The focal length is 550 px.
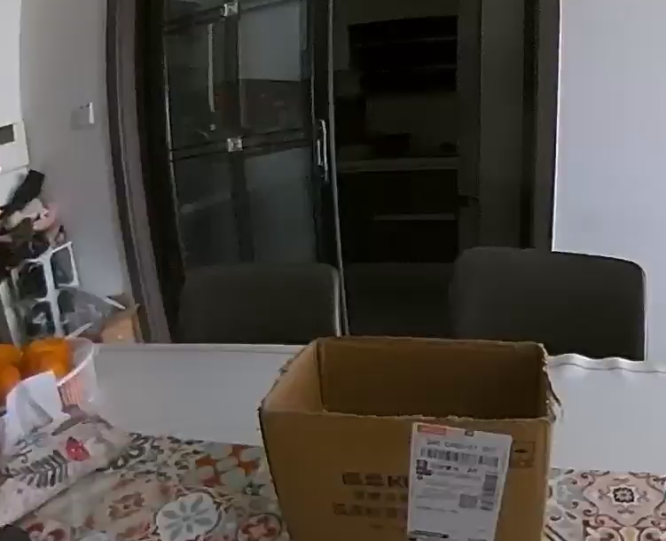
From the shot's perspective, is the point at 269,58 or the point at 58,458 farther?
the point at 269,58

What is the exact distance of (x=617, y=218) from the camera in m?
1.468

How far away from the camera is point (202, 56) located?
76.10 inches

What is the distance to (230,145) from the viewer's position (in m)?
1.993

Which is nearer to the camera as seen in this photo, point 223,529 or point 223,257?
point 223,529

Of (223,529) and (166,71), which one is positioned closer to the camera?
(223,529)

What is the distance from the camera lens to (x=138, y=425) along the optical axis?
77.0 cm

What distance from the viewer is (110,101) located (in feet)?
6.490

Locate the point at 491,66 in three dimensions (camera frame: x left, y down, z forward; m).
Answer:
(-0.471, -0.703, 1.693)

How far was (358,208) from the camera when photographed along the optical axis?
3834 mm

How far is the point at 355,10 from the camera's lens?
3.242m

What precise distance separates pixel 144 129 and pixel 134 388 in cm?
146.0

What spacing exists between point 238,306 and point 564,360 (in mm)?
620

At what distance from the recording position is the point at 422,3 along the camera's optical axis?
3102 millimetres

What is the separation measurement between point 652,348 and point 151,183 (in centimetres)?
194.5

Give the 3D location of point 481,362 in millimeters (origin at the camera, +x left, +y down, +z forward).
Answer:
(-145, 89, 513)

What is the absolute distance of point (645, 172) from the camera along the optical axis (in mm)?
1403

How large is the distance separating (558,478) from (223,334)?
73.3 centimetres

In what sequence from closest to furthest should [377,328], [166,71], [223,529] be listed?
[223,529], [166,71], [377,328]

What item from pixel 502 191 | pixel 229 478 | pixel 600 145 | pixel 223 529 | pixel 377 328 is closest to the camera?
pixel 223 529

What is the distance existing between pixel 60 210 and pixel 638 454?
7.692ft

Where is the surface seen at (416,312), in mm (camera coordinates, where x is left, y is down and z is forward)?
(-464, 235, 3019)

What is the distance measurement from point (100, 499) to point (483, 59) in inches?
65.15
